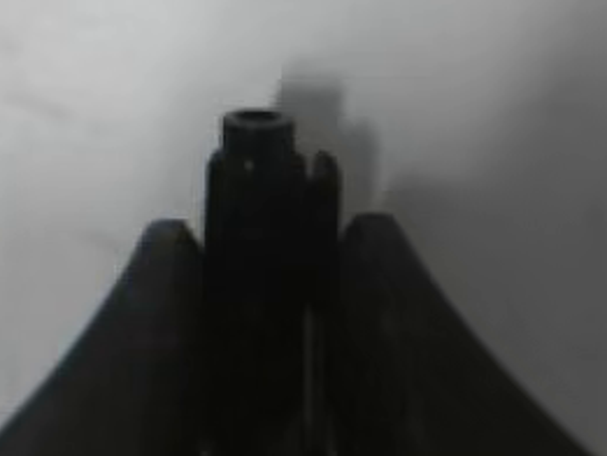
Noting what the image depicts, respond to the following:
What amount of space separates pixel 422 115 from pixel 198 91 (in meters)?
0.023

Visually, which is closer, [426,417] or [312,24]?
[426,417]

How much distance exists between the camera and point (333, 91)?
0.383ft

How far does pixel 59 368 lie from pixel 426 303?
0.031 m

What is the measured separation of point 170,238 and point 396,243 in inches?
0.86

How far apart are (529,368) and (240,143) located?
4.3 centimetres

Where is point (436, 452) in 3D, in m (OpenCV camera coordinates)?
(0.009, 0.015, 0.080)

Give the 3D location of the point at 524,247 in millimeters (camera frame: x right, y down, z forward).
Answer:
(23, 2, 122)

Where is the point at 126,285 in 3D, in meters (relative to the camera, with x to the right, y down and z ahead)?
(-0.016, 0.005, 0.103)

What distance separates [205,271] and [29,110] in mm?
27

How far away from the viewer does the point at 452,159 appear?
119 mm

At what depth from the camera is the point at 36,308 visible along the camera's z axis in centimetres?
12.8

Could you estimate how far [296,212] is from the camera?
0.359 feet

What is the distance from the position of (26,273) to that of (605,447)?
0.066 m

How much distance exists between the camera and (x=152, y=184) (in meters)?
0.122

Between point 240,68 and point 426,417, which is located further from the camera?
point 240,68

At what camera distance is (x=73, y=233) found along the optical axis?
124 mm

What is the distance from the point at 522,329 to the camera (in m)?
0.126

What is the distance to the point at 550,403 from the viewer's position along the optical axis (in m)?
0.129

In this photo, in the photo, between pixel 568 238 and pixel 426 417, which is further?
pixel 568 238

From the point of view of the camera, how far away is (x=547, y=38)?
0.113 m
